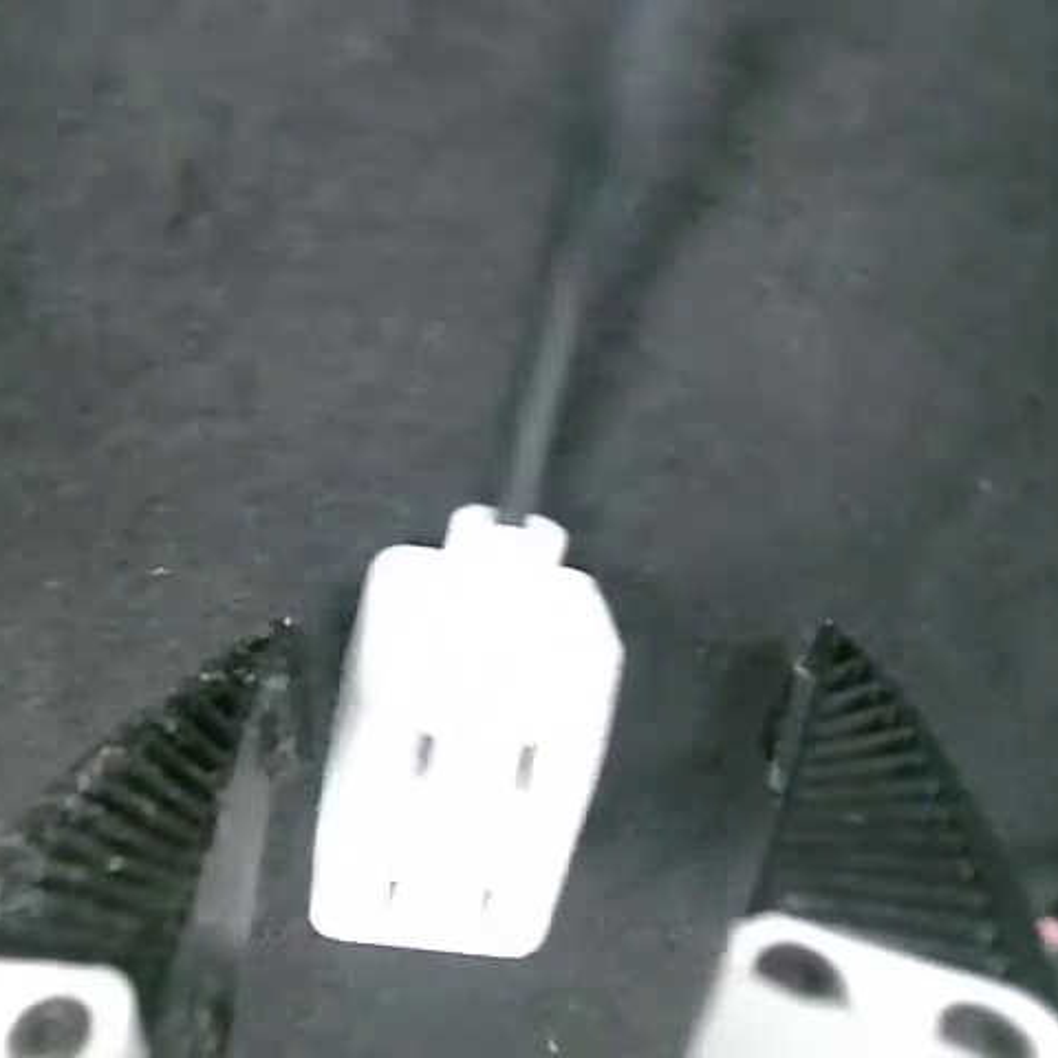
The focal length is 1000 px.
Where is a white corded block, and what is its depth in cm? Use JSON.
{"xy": [486, 655], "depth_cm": 11.6}
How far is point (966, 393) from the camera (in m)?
0.115
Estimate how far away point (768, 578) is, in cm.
12.4
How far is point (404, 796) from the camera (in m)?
0.118
